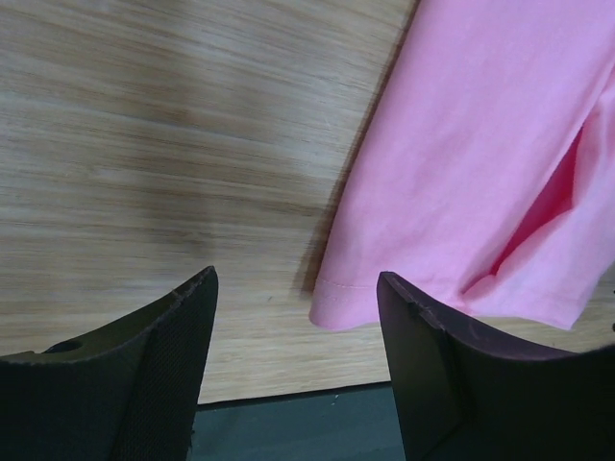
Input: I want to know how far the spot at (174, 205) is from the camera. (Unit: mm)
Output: 140 mm.
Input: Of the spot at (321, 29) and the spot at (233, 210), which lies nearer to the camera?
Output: The spot at (321, 29).
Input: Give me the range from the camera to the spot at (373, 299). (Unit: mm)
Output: 188 mm.
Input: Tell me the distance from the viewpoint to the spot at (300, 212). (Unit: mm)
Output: 161 mm.
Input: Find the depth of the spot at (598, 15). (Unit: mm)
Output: 167 mm.
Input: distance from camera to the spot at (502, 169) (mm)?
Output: 191 mm.
